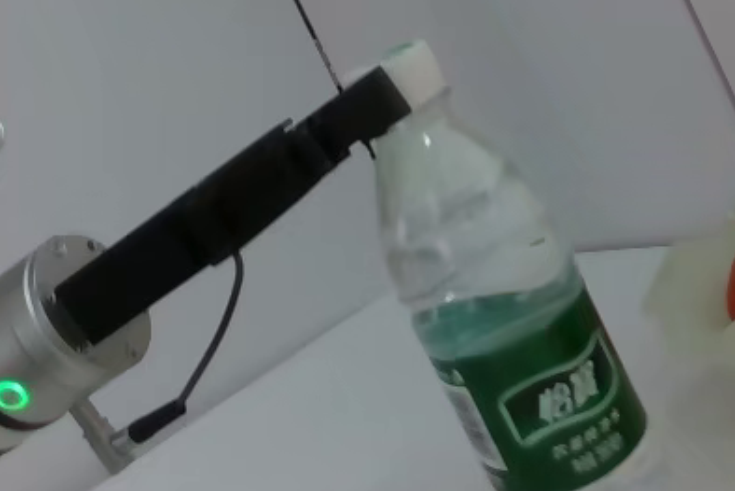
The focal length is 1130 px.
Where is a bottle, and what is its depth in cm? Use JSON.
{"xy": [484, 271], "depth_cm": 37.2}
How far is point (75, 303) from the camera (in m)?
0.38
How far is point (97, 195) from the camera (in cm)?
89.0
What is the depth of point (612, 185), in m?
0.79
